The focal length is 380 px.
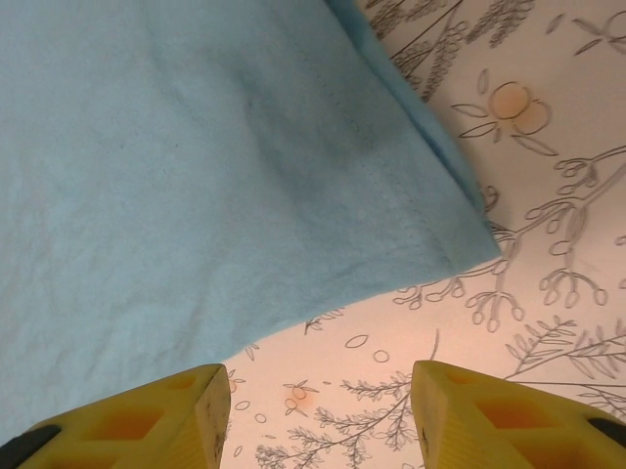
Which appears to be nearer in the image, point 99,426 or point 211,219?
point 99,426

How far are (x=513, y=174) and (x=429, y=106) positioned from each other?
0.03 metres

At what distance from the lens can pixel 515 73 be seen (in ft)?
0.35

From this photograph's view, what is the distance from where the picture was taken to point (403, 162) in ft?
0.41

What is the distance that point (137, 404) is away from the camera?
0.07 meters

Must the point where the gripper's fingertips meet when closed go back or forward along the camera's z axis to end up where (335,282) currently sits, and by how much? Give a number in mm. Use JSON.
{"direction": "forward", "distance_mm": 56}

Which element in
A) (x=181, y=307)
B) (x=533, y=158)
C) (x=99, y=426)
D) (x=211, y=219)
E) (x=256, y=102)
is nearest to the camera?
(x=99, y=426)

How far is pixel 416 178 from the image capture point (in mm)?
126

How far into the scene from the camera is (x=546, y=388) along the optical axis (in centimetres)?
13.1

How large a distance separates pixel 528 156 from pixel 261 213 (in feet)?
0.32

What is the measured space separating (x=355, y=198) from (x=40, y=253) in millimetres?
196

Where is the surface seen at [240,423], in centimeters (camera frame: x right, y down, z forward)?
(-4.0, 9.9, 19.8)

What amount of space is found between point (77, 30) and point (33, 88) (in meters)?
0.04

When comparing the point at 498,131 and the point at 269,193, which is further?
the point at 269,193

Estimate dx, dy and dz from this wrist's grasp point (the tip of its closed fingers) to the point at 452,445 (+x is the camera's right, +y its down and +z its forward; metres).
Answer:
(0.024, 0.003, -0.024)

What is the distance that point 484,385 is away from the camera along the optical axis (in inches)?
2.96

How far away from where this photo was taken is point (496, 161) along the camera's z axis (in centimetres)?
11.6

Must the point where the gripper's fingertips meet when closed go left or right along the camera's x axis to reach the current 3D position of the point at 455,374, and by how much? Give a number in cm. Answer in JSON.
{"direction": "right", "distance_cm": 2.9}

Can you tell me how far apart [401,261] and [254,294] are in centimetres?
6.8

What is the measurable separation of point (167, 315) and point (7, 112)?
0.13 m

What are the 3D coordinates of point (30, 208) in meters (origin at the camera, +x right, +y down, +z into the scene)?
(-0.160, -0.014, 0.212)

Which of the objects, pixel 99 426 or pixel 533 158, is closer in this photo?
pixel 99 426

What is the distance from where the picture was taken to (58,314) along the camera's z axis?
233 millimetres

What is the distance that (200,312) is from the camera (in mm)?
185

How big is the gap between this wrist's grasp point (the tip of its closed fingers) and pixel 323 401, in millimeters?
88

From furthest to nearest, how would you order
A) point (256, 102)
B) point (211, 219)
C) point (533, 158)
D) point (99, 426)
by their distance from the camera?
point (211, 219) > point (256, 102) > point (533, 158) > point (99, 426)

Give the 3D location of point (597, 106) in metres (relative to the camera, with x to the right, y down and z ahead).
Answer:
(0.077, -0.035, 0.103)
